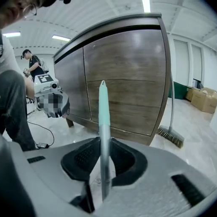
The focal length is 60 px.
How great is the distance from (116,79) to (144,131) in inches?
10.97

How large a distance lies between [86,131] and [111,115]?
1.403ft

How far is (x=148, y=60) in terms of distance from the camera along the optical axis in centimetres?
17.5

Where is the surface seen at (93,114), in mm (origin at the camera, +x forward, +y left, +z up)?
(394, 91, -39)

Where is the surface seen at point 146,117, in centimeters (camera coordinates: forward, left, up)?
(25.8, -16.7, -4.0)

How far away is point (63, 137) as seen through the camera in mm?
528

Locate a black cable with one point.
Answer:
(40, 144)

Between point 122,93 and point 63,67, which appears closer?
point 122,93

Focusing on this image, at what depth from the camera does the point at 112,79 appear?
0.857 feet

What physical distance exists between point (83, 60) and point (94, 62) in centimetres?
7.8

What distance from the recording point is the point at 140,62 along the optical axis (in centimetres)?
18.9

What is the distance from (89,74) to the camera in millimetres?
300

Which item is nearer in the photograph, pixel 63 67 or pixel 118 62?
pixel 118 62

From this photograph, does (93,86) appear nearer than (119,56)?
No

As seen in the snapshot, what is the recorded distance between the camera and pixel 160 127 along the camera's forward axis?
0.49 meters

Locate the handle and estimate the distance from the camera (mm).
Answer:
[102, 110], 119 mm

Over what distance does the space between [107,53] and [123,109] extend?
25.6 centimetres

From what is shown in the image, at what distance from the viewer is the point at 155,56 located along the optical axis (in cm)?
15.7

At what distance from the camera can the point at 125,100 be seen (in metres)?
0.27
